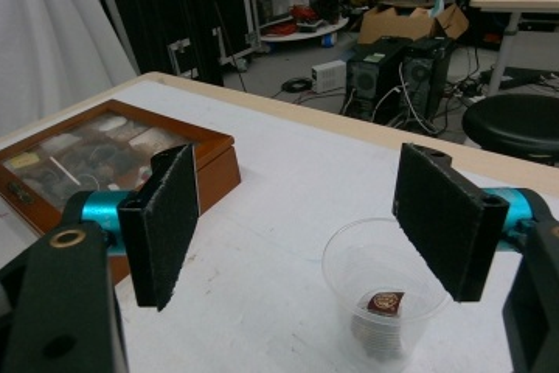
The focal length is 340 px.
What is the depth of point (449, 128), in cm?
162.6
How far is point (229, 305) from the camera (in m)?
0.282
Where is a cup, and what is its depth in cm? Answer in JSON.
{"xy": [385, 286], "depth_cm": 23.7}
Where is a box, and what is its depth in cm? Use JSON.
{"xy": [385, 22], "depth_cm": 231.5}
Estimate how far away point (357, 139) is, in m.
0.474
